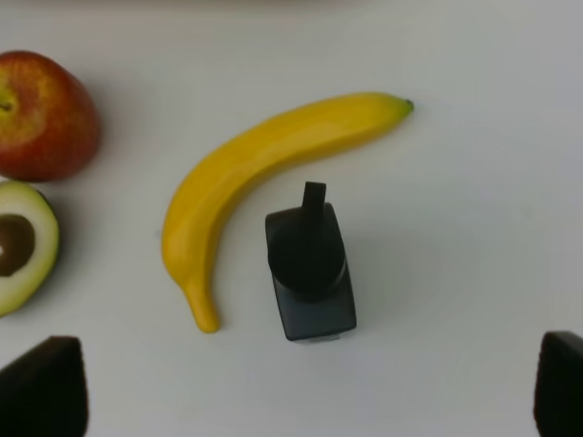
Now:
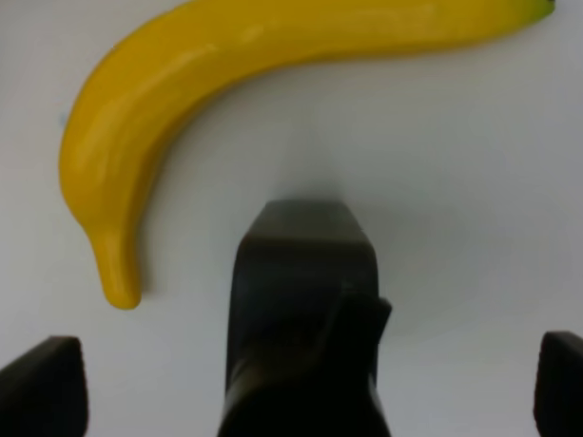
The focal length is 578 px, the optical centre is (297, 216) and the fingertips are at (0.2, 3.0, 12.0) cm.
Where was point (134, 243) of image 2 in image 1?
[210, 289]
